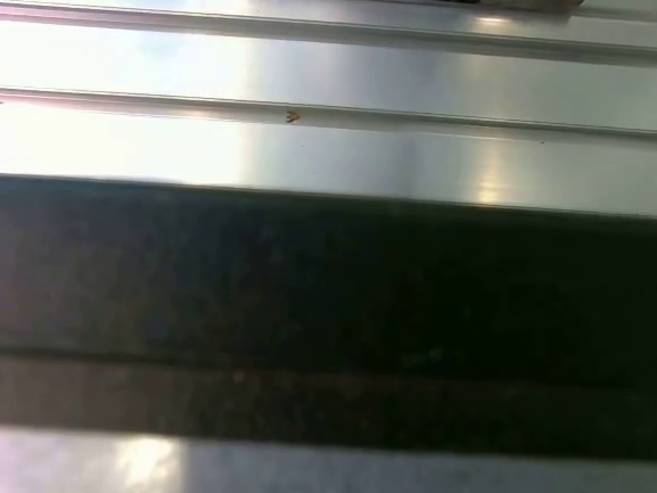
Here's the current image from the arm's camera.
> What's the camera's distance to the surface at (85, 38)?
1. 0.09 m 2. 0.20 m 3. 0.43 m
2. 0.20 m
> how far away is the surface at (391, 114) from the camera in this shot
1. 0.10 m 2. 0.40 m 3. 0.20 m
3. 0.20 m
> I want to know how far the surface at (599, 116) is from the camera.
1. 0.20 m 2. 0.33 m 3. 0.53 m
1. 0.20 m
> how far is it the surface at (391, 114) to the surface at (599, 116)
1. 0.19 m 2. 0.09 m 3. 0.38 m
2. 0.09 m
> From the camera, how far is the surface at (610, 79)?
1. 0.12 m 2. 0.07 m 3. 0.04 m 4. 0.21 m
4. 0.21 m
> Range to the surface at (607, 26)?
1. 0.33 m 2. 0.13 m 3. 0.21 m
3. 0.21 m
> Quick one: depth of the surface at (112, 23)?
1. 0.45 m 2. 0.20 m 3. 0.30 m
2. 0.20 m
